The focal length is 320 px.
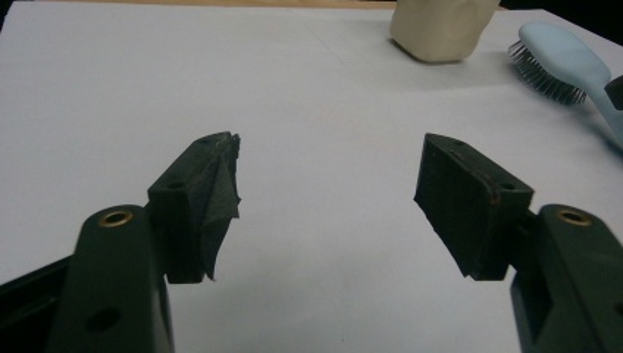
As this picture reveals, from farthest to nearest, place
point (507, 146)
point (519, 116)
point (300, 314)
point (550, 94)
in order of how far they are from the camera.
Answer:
1. point (550, 94)
2. point (519, 116)
3. point (507, 146)
4. point (300, 314)

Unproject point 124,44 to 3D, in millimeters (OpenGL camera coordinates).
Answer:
(-166, 117, -279)

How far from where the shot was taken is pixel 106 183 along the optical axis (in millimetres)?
170

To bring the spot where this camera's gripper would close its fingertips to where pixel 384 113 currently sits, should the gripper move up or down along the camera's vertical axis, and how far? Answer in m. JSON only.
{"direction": "up", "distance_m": 0.047}

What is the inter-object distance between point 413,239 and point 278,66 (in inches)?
7.82

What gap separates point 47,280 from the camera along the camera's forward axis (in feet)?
0.204

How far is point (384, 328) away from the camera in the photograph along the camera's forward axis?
139 millimetres

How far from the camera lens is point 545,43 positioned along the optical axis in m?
0.338

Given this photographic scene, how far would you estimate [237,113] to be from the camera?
23.2cm

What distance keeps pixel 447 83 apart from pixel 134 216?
327mm

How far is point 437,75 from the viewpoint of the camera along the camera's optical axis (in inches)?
13.11

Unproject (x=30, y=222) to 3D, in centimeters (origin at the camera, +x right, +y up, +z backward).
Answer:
(-13.1, -2.1, -14.7)

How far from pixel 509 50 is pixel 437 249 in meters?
0.335

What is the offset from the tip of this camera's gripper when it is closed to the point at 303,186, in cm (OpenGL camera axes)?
(-1.0, -1.0, -8.3)

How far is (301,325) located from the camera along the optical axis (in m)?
0.134

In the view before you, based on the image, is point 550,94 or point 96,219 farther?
point 550,94

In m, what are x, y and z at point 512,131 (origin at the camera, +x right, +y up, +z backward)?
(0.174, 0.040, -0.276)

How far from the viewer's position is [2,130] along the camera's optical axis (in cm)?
18.6

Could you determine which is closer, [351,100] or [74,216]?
[74,216]

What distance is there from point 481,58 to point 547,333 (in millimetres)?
410

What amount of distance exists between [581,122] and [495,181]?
1.053 ft

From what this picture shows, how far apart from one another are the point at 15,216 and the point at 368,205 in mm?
177

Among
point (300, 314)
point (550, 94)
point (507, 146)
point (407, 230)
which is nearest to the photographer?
point (300, 314)

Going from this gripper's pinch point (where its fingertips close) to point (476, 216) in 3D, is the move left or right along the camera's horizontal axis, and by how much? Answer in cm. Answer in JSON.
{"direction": "right", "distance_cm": 3.8}

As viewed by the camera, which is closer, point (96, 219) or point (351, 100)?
point (96, 219)

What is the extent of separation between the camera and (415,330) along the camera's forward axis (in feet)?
0.461

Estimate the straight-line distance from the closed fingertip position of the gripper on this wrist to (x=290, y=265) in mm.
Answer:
67
